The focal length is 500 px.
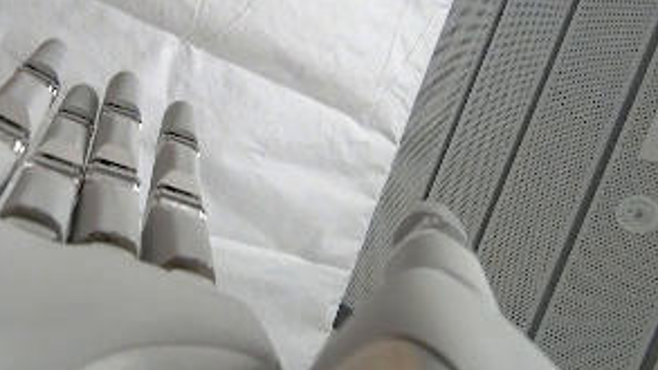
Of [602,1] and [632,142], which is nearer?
[632,142]

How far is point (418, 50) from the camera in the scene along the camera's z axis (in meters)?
0.79

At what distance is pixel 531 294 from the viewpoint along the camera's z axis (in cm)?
137.4

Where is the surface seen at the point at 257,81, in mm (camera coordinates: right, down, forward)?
(-96, -127, 654)

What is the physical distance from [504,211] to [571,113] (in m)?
0.27

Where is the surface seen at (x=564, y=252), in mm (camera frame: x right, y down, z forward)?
(498, 129, 1348)

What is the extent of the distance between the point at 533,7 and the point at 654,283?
707 mm

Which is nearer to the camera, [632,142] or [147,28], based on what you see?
[147,28]

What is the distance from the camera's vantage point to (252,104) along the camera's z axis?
0.66m

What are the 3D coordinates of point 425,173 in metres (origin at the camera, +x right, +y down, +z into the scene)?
(0.263, -0.039, 1.635)

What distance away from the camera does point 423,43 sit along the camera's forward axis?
79.3 cm

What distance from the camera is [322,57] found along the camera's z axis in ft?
2.26

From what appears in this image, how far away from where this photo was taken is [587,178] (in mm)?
1357

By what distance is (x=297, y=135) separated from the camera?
2.326 feet

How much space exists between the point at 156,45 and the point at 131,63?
0.04 m

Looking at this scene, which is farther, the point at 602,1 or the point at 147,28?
the point at 602,1

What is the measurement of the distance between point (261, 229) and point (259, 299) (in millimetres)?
98

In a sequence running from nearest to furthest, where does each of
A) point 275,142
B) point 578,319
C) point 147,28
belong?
point 147,28 → point 275,142 → point 578,319

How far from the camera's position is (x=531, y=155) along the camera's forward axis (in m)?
1.46

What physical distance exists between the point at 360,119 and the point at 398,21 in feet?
0.46

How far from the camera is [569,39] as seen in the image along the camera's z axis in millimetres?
1463

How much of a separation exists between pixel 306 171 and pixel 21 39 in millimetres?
416

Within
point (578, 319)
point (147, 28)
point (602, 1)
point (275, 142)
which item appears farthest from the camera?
point (602, 1)
